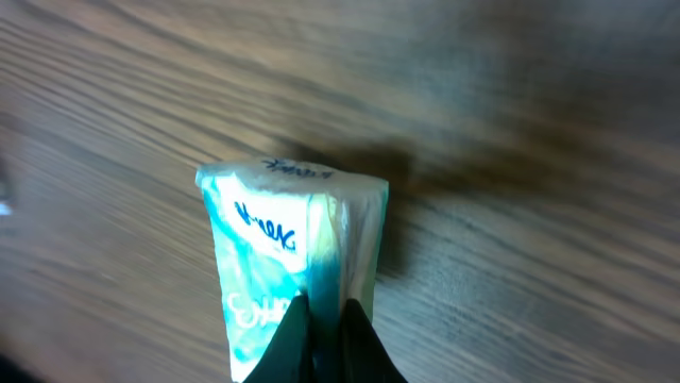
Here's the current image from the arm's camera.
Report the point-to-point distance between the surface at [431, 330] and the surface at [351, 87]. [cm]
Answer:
9.2
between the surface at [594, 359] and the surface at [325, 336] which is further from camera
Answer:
surface at [594, 359]
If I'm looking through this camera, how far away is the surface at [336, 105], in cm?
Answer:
11.1
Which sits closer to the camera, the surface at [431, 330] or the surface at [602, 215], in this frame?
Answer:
surface at [602, 215]
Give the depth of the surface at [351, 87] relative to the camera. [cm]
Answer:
10.7
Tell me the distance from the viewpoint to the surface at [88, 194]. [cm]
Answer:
18.6
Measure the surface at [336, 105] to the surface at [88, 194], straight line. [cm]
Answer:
15.8
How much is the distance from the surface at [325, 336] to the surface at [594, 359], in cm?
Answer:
9.0
